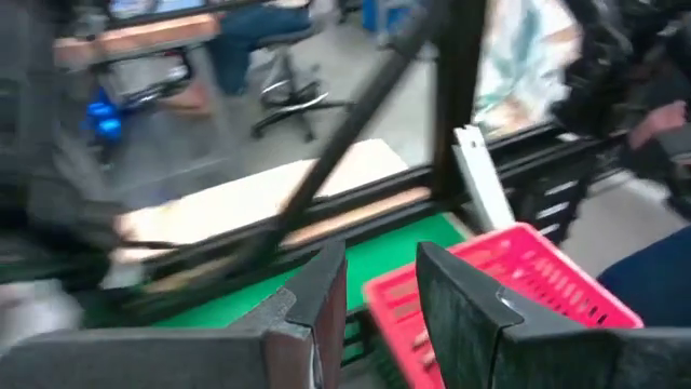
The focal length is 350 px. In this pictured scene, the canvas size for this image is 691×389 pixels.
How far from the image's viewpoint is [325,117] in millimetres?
2184

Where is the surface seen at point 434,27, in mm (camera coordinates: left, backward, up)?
(-64, -259, 127)

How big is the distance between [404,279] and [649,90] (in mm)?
373

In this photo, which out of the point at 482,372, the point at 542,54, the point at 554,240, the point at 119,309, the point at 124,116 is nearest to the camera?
the point at 482,372

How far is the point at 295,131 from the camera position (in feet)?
6.750

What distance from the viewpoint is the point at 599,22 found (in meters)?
0.373

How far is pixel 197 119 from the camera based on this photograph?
2.029 metres

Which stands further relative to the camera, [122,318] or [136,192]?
[136,192]

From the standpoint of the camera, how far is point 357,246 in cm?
37.2

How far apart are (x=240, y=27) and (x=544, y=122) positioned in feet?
5.023

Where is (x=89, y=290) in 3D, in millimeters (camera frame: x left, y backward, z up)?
(211, -280, -75)

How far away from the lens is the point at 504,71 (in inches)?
69.78

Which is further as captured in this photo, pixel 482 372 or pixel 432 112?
pixel 432 112

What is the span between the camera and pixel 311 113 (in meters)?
2.222

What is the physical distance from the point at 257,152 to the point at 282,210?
1.646 metres

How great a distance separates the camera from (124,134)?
6.415 feet

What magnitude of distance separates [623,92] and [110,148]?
2.098 m
